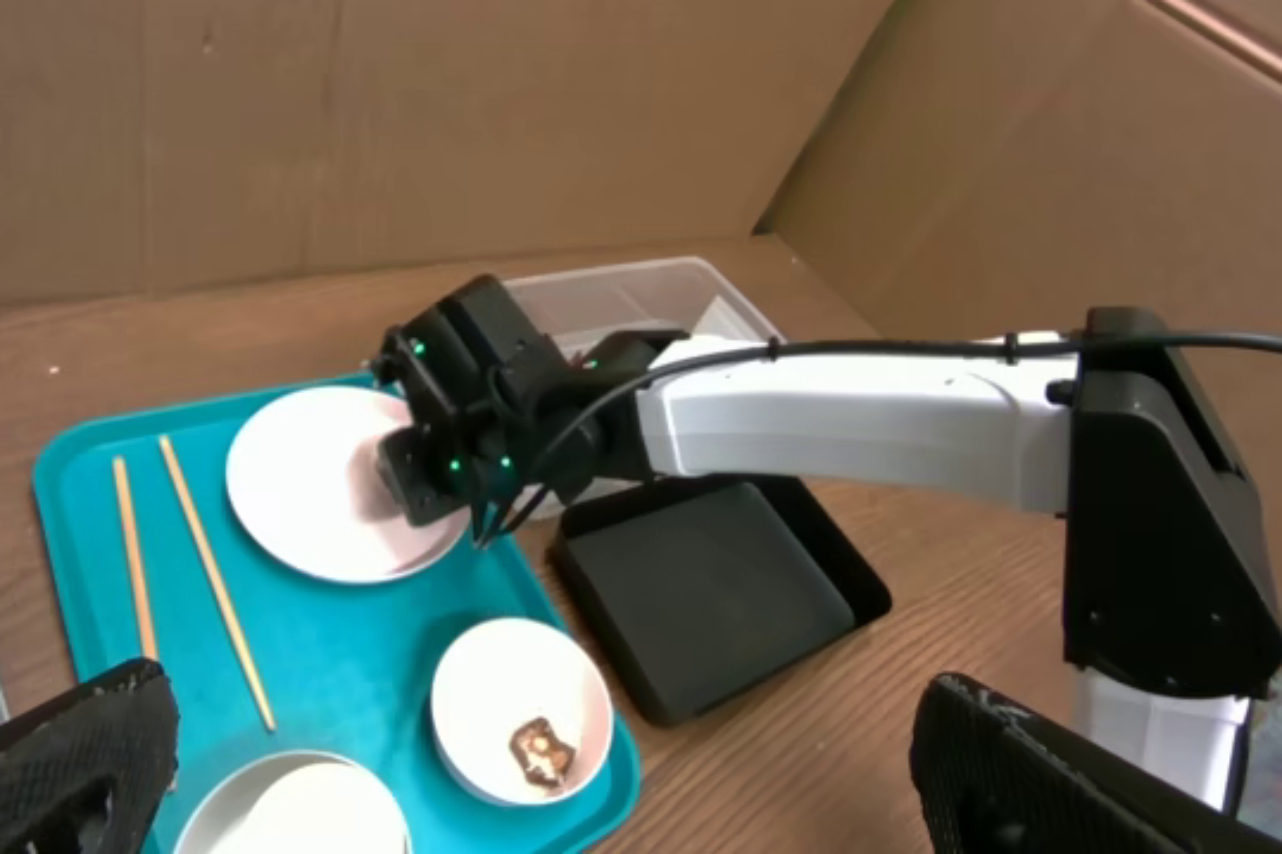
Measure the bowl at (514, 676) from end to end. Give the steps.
Real size ≈ 11.6 cm
Endpoints: (522, 619), (522, 805)
Apparent size = 805 - 619 = 186 px
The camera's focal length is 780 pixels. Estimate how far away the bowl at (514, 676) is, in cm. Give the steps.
Depth = focal length * real size / apparent size = 780 * 11.6 / 186 = 48.6 cm
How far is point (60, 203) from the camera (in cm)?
58.6
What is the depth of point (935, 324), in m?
0.99
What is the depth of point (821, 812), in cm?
56.3
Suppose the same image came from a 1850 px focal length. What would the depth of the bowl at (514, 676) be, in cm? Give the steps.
Depth = focal length * real size / apparent size = 1850 * 11.6 / 186 = 115.4 cm
